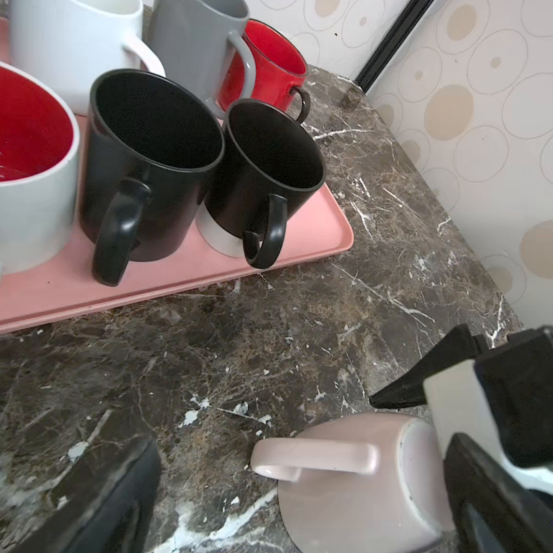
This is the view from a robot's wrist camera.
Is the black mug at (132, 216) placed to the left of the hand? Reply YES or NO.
YES.
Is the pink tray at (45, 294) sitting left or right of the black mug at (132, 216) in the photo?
Left.
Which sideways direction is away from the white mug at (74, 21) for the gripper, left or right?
Right.
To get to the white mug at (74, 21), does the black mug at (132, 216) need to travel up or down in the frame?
Up.
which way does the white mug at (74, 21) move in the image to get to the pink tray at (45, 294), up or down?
Down.
